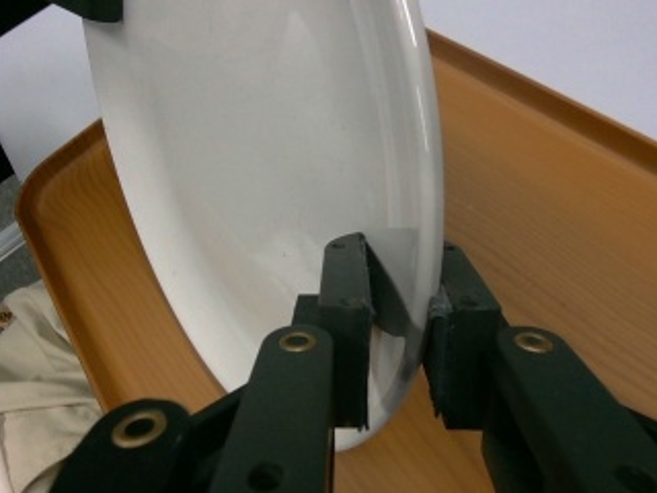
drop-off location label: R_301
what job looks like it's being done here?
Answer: handling a plate over a tray
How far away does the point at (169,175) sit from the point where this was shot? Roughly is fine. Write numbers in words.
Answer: two hundred two millimetres
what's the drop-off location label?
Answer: R_301
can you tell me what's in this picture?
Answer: a dark gripper is holding a white plate tilted up on its edge over a brown wood-look tray on a white surface.
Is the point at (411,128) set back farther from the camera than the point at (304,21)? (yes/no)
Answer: no
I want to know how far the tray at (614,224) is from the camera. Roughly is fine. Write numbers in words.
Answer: one hundred ninety millimetres
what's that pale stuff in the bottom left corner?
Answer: it looks like some beige fabric with folds in it.
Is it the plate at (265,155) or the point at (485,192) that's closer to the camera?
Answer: the plate at (265,155)
